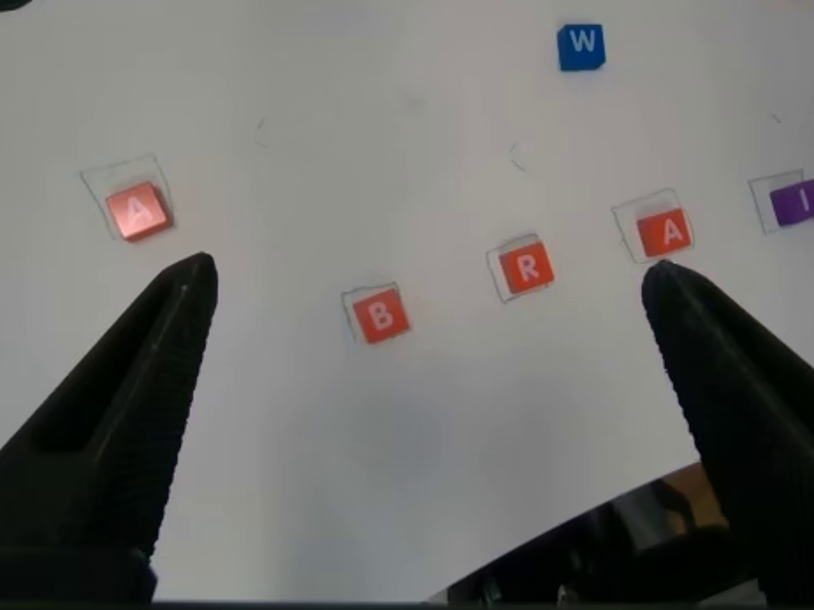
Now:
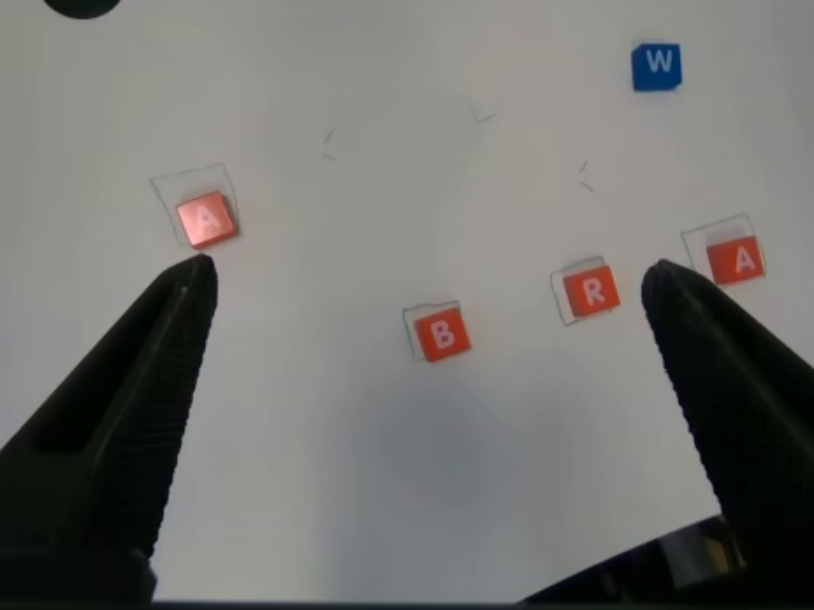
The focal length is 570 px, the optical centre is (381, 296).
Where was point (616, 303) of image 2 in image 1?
[550, 278]
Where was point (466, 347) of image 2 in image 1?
[405, 327]
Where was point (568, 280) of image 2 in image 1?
[504, 257]
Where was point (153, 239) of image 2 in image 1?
[85, 234]
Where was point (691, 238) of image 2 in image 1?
[622, 212]
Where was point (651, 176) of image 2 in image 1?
[580, 154]
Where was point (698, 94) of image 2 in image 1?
[622, 71]
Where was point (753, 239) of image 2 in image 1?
[679, 212]
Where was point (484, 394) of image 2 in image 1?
[425, 373]
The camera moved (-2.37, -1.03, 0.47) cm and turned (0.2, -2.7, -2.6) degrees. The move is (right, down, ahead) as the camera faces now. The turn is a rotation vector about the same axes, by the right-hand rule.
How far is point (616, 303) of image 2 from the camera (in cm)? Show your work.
Same point in image 1: (550, 278)
Lens distortion: small
Without the rotation = (550, 278) rotated by (-0.2, 2.7, 2.6) degrees = (580, 288)
Shift in x = 580 - 616 = -36 px
Pixels from centre = 580 - 381 = 199 px
Depth = (focal length * move right - pixels from centre * move ahead) / shift = (570 * (-2.37) - 199 * 0.47) / (-36) = (-1350.9 - 93.53) / (-36) = -1444.43 / (-36) = 40.1 cm
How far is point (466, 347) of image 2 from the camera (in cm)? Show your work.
Same point in image 1: (405, 327)
Lens distortion: small
Without the rotation = (405, 327) rotated by (-0.2, 2.7, 2.6) degrees = (430, 331)
Shift in x = 430 - 466 = -36 px
Pixels from centre = 430 - 381 = 49 px
Depth = (focal length * move right - pixels from centre * move ahead) / shift = (570 * (-2.37) - 49 * 0.47) / (-36) = (-1350.9 - 23.03) / (-36) = -1373.93 / (-36) = 38.2 cm
